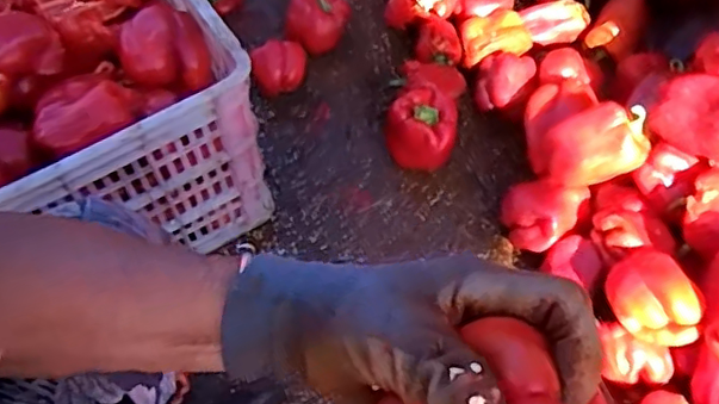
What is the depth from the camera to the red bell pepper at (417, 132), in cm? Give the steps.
Edges: (422, 83), (422, 170)
Physical span parallel to the image plane ≈ 12.1 cm
Span in the image = 170 − 83 = 87 px
Focal length ≈ 670 px
Depth = focal length × physical span ÷ span in the image = 670 × 12.1 ÷ 87 = 93.2 cm
